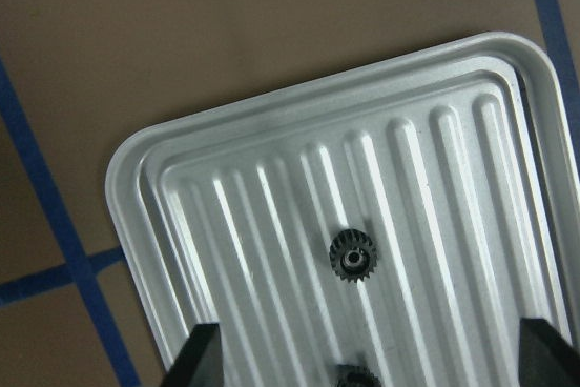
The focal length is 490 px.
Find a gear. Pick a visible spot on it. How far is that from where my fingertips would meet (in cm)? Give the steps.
Where the fingertips would meet: at (366, 331), depth ≈ 16.0 cm
Gear: at (353, 256), depth ≈ 21.9 cm
Forward = object depth - fingertip depth = 21.9 - 16.0 = 5.9 cm
Right of the fingertips ≈ -0.2 cm
Down from the fingertips ≈ -1.3 cm
Total distance = √(forward² + right² + down²) = √(5.9² + (-0.2)² + (-1.3)²) = 6.0 cm
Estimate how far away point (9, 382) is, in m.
0.231
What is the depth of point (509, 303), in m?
0.237
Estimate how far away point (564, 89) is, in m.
0.223
